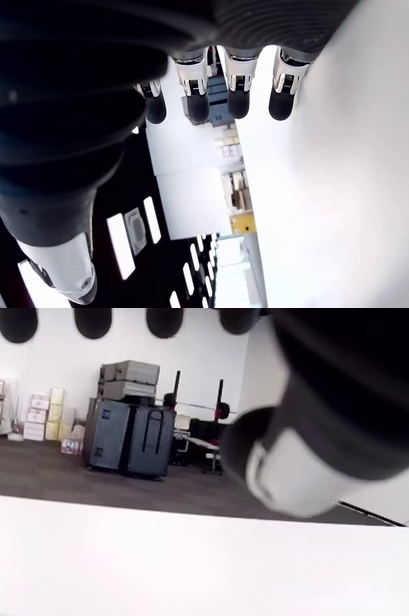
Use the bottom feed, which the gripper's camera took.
i need the depth for pixel column 191, row 544
Roughly is fine.
Answer:
468 mm.
Report the point-to-point distance between pixel column 181, row 525 and pixel column 201, row 535. Roughly is fine.
Answer:
35 mm.
Find the depth of pixel column 181, row 525. Roughly is fine.
Answer:
530 mm.
Estimate the distance that separates pixel column 191, row 544 and pixel column 147, row 523. Roughly is fine.
Answer:
69 mm.
Is pixel column 147, row 523 more than 300 mm from where the picture was taken? Yes or no?
Answer:
Yes.
How far does the camera sit from pixel column 201, row 535? Roughly is fine.
Answer:
503 mm.
